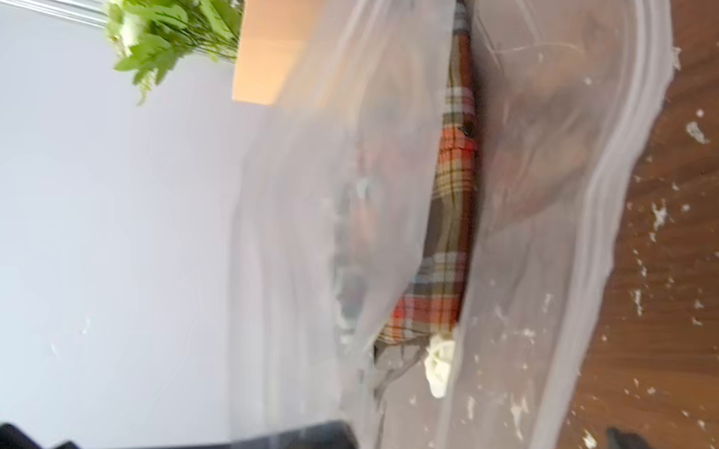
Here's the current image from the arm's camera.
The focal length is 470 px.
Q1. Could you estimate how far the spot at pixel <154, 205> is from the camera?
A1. 0.788 meters

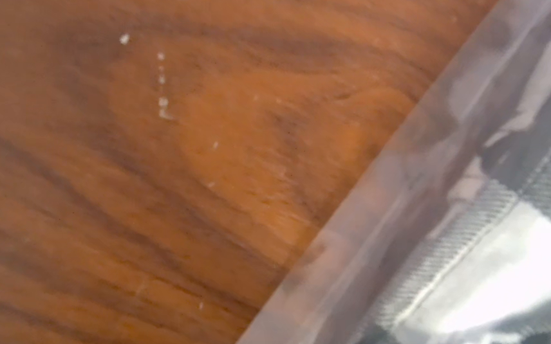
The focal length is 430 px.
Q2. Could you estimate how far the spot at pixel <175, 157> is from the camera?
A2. 0.088 meters

